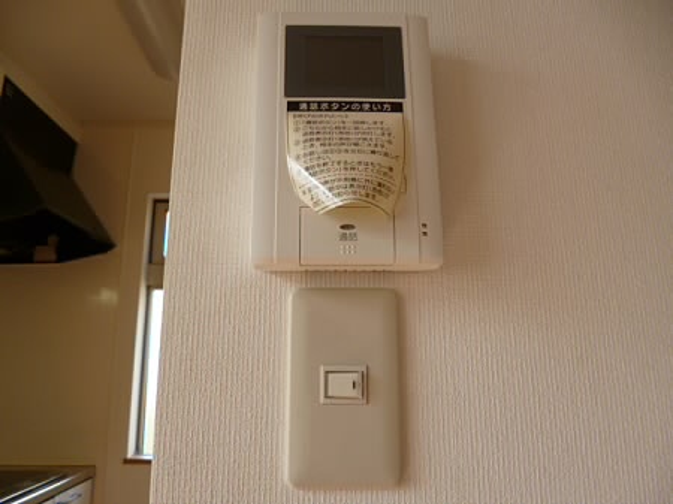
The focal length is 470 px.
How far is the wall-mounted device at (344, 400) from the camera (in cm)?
28.7
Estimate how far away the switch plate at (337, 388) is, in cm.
28.7
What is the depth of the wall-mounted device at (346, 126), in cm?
30.9
